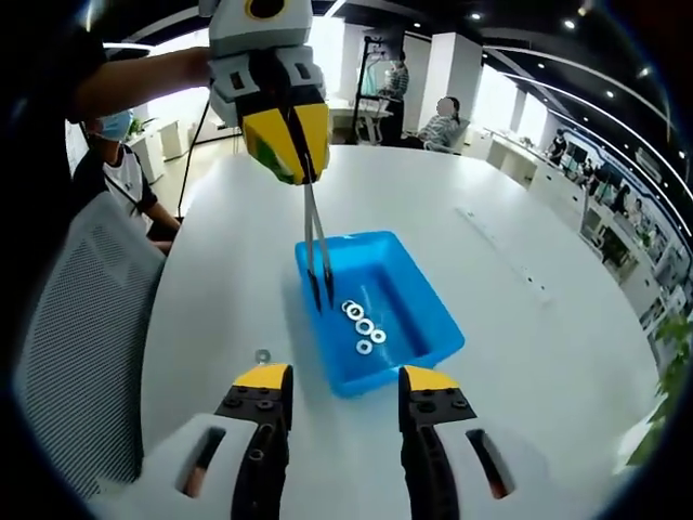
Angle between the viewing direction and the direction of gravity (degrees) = 47 deg
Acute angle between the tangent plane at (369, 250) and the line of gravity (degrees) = 9 deg
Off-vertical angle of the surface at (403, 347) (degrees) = 89 deg
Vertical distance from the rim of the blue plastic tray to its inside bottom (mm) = 51 millimetres
